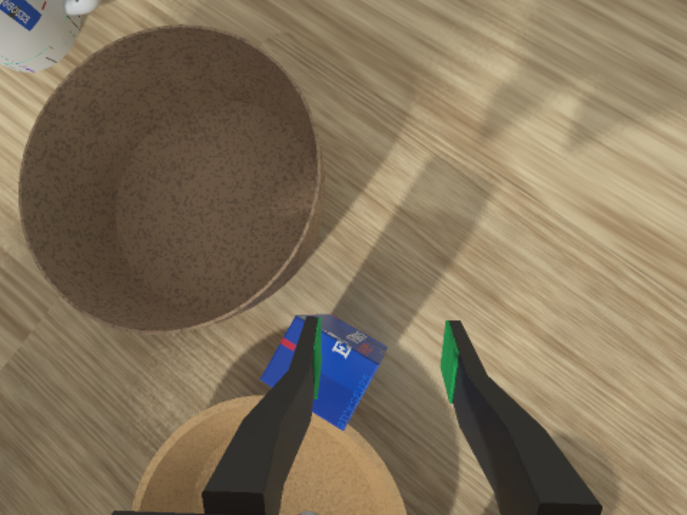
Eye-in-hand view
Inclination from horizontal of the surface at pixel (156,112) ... 79°
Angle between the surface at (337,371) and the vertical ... 90°
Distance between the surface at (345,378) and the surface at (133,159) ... 8 inches
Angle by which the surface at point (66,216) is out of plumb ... 8°
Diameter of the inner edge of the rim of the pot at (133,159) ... 6 inches
